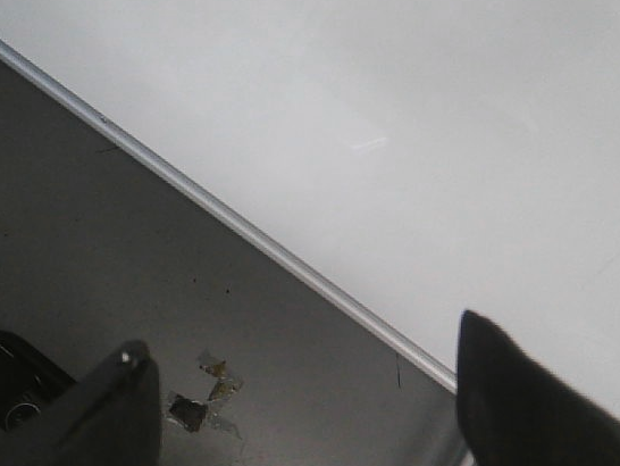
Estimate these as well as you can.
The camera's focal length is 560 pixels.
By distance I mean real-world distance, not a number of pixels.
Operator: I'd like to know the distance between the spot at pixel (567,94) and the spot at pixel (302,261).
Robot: That's roughly 22.7 cm.
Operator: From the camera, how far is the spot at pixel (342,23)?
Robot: The camera is 32.3 cm from the spot at pixel (342,23).
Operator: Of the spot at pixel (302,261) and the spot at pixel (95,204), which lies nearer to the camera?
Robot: the spot at pixel (302,261)
